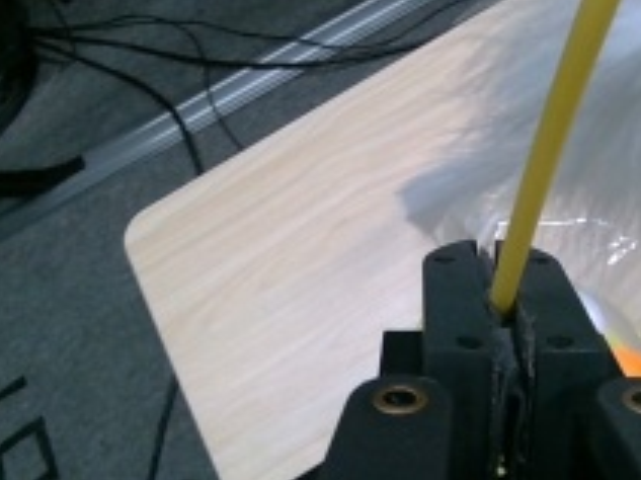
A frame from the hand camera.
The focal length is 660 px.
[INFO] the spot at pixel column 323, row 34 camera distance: 1.40 m
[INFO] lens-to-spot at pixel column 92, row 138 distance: 1.48 m
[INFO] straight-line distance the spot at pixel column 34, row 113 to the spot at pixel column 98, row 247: 0.39 m
